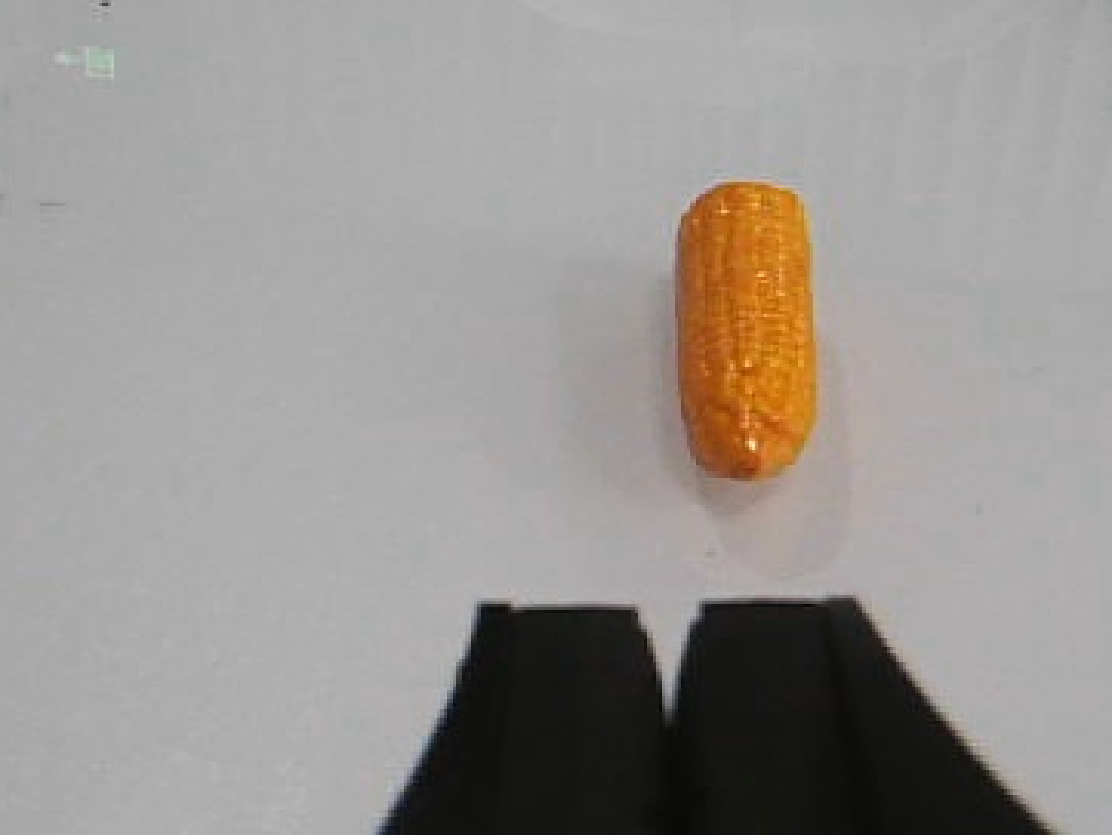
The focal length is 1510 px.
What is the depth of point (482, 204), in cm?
56.7
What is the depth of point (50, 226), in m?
0.529
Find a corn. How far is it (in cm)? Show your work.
Pixel: (746, 325)
Edges: (676, 331), (817, 331)
Apparent size = 817 - 676 = 141 px
True size ~ 4.1 cm
Distance from the camera = focal length * true size / apparent size = 1510 * 4.1 / 141 = 43.9 cm
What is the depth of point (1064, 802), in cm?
33.0
